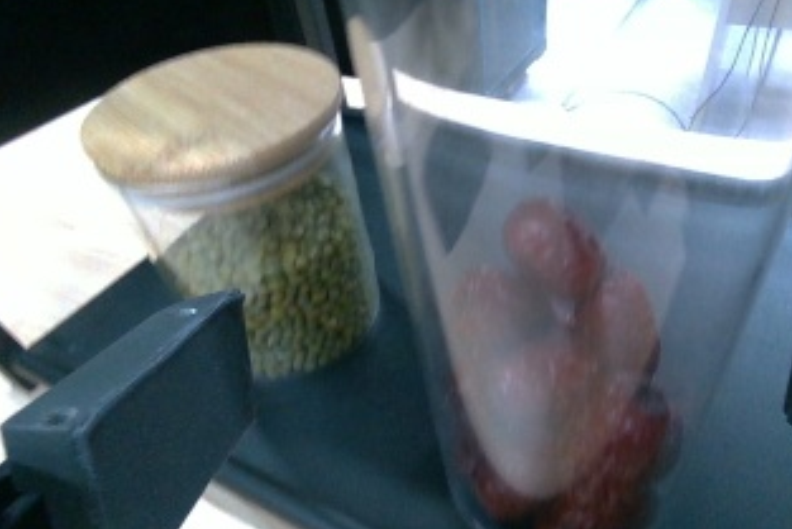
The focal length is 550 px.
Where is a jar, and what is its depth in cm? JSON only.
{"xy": [213, 143], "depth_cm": 13.1}
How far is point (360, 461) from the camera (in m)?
0.160
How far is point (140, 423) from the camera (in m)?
0.062
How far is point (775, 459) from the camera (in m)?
0.152
